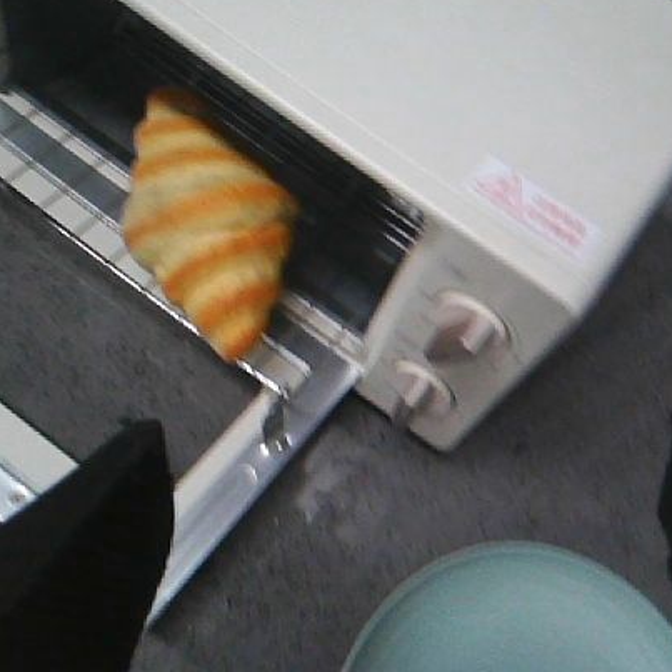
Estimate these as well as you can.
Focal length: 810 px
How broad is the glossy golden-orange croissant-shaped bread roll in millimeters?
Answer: ~69 millimeters.
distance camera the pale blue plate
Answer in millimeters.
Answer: ~429 millimeters.
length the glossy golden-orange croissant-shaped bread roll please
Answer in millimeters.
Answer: ~103 millimeters.
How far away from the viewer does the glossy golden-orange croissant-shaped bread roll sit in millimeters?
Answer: ~369 millimeters.
